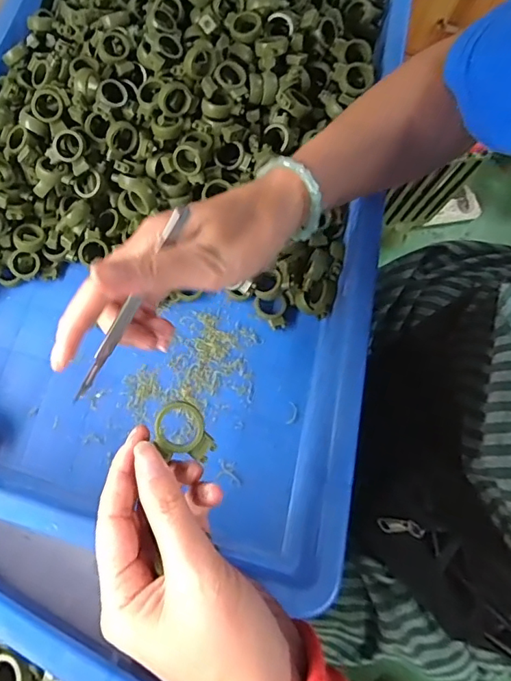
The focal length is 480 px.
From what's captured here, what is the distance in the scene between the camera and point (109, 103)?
35.5 centimetres

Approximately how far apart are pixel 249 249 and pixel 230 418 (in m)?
0.180

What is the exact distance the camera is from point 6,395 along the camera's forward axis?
37.8 centimetres

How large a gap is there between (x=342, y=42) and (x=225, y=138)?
13.9cm

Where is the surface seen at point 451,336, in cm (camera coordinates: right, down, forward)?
(16.1, -1.3, 47.1)

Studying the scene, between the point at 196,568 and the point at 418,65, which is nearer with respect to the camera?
the point at 196,568

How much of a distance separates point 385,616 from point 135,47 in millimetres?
532

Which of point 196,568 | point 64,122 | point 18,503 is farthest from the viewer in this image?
point 64,122

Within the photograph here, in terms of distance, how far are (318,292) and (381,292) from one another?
5.58 inches

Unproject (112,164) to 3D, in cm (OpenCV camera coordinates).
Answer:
(-12.4, -15.3, 37.6)

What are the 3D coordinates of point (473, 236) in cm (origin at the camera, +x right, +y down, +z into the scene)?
(52.7, -29.1, 133.1)

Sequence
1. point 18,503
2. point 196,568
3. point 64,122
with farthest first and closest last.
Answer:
point 64,122, point 18,503, point 196,568

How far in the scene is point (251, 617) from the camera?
0.238 metres

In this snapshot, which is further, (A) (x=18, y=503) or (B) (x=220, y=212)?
(A) (x=18, y=503)

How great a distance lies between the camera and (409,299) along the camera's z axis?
518mm

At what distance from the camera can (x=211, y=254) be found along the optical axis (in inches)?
9.66

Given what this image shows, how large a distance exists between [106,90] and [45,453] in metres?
0.300

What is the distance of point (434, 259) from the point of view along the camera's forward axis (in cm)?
52.8

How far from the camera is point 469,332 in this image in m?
0.456

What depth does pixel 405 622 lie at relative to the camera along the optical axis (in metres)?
0.493

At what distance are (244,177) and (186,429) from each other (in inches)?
8.30

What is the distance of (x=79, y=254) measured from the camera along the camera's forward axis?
15.33 inches
